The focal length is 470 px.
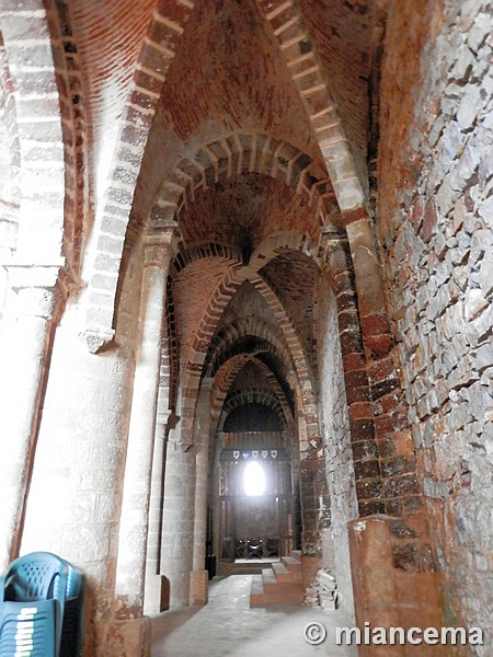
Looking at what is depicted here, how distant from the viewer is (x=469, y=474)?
2527mm

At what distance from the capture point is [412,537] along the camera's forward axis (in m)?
3.31

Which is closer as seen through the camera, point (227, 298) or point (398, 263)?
point (398, 263)

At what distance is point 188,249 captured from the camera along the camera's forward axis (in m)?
7.36

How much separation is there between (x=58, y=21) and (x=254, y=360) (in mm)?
9392

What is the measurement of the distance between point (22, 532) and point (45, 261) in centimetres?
211

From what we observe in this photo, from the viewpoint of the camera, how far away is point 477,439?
7.90 feet

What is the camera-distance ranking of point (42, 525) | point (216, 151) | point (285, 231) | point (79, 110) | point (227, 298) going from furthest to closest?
point (227, 298) > point (285, 231) > point (216, 151) > point (79, 110) > point (42, 525)

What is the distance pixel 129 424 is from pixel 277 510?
14224 mm

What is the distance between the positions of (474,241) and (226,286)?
6.21 m

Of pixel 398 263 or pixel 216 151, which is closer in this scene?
pixel 398 263

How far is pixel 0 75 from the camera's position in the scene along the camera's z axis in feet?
13.3

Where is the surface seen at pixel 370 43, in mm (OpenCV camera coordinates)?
(1131, -2595, 4242)

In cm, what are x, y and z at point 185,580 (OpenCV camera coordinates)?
(-103, 430, 794)

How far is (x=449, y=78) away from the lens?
259 cm

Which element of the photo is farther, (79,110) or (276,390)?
(276,390)

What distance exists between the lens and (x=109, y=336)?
4.08 metres

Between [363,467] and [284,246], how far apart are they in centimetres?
429

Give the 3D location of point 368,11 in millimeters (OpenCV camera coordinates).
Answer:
(1072, -2783, 4094)

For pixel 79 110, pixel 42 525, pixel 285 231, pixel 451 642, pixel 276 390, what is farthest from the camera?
pixel 276 390

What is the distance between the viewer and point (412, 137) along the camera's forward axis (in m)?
3.30

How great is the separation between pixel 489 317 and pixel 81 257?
3.41 meters

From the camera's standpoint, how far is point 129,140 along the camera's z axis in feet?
14.2
